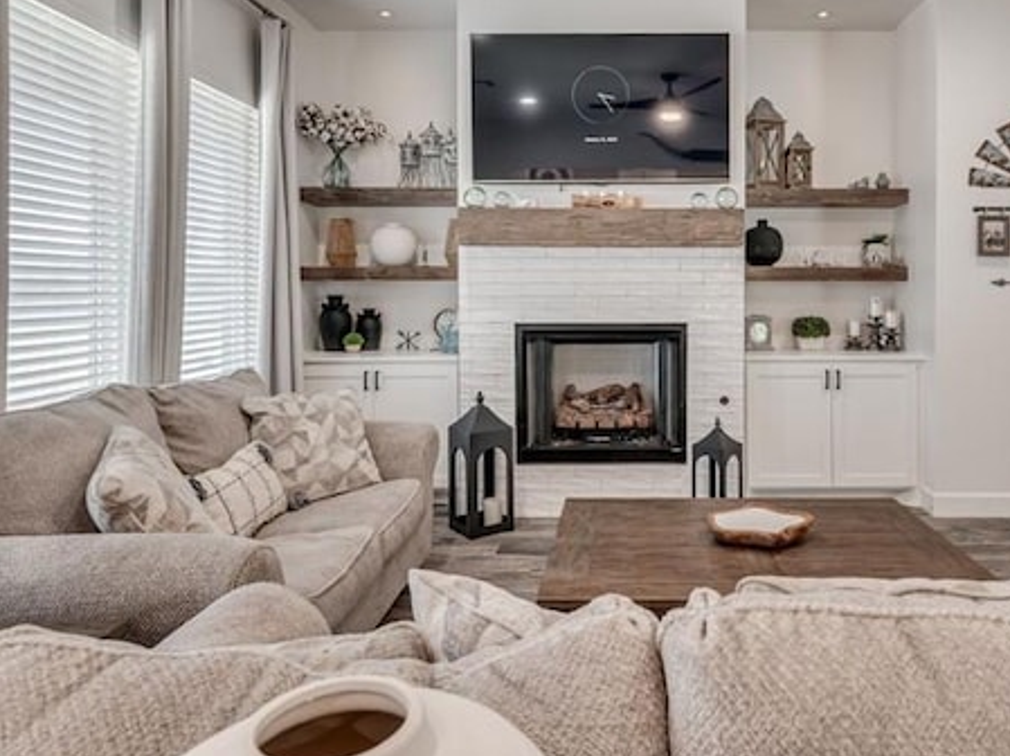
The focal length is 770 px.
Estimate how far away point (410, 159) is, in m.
4.988
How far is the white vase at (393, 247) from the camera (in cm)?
487.1
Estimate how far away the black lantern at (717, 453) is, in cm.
351.6
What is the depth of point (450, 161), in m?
4.977
